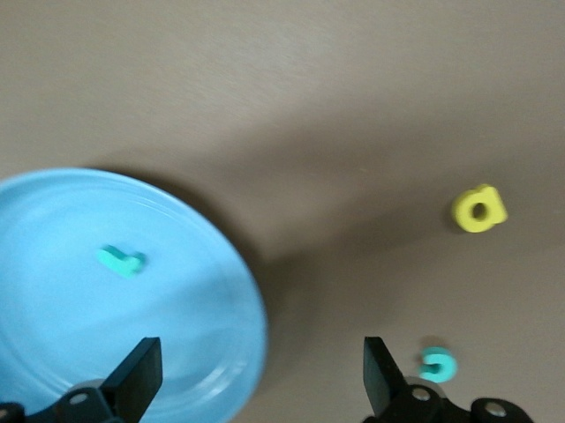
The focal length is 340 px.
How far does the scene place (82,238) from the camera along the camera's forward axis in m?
0.208

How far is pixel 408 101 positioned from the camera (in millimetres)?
187

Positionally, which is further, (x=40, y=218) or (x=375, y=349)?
(x=40, y=218)

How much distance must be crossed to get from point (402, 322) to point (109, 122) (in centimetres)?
22.1

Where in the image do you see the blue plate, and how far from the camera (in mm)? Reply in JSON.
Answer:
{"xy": [52, 334], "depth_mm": 228}

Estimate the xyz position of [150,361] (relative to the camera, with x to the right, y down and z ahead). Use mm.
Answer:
(-54, 59, 137)

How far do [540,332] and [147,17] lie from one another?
308 mm

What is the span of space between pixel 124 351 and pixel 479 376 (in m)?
0.248

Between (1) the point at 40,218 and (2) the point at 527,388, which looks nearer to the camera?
(1) the point at 40,218

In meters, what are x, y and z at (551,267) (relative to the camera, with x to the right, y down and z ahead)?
(0.168, 0.033, 0.214)

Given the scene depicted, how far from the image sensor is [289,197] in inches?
8.04

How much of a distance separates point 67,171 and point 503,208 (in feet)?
0.812

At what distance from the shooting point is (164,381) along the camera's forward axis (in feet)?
0.776

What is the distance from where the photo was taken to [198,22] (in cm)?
17.8

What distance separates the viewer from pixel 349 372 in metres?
0.240

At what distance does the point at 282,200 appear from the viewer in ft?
0.672

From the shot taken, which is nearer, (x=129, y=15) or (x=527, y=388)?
(x=129, y=15)

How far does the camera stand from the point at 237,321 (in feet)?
0.706
